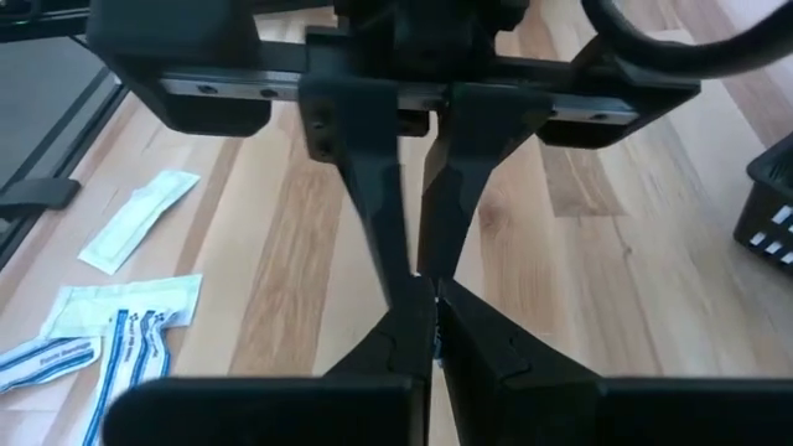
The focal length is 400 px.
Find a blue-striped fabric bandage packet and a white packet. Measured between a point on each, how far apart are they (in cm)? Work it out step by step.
Blue-striped fabric bandage packet: at (45, 358), depth ≈ 21.7 cm
White packet: at (114, 243), depth ≈ 26.2 cm
Difference in the image plane ≈ 6.1 cm
Depth difference = 26.2 - 21.7 = 4.5 cm
Distance = sqrt(difference in the image plane^2 + depth difference^2) = sqrt(6.1^2 + 4.5^2) = 7.6 cm
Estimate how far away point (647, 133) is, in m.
0.261
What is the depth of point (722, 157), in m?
0.241
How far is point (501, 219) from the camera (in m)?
0.237
